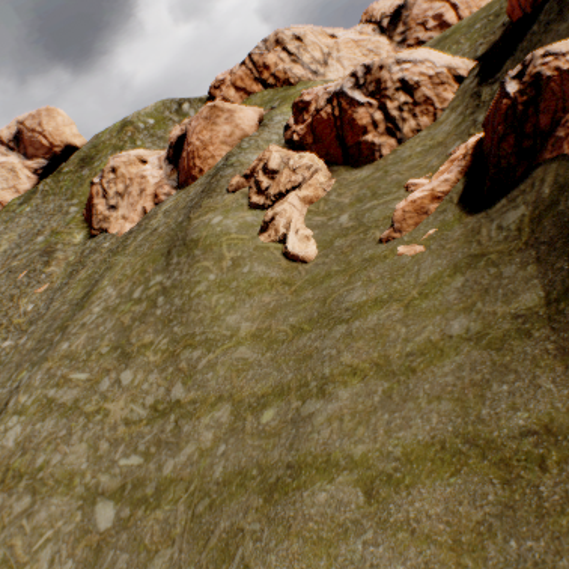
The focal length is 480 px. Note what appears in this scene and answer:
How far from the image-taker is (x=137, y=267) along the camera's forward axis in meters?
31.5

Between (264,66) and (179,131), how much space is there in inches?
791

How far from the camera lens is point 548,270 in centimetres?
1166

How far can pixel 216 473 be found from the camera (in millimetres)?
15171

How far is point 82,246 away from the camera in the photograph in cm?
4800

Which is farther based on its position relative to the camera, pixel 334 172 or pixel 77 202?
pixel 77 202

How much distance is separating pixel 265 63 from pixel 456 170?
4612cm

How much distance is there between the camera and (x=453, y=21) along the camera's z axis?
174 feet

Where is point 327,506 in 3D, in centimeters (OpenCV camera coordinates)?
(95, 484, 1126)

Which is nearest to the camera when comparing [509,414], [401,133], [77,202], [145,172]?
[509,414]

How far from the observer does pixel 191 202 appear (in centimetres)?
3353

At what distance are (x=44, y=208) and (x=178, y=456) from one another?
5755 cm

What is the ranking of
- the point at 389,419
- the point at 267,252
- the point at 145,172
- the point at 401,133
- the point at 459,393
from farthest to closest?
the point at 145,172 → the point at 401,133 → the point at 267,252 → the point at 389,419 → the point at 459,393

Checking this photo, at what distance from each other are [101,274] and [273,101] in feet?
90.1

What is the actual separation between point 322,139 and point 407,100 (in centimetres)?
615

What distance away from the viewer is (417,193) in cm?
1955

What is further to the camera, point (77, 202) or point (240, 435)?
point (77, 202)

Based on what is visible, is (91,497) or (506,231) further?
(91,497)

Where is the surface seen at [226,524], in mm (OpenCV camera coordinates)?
(-1497, 6111, 13186)

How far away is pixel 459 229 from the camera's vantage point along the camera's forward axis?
1642 centimetres

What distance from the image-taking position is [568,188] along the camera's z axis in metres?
12.5

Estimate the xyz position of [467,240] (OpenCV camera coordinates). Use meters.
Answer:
(5.94, -1.51, 15.56)

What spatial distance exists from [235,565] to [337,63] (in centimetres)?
5623
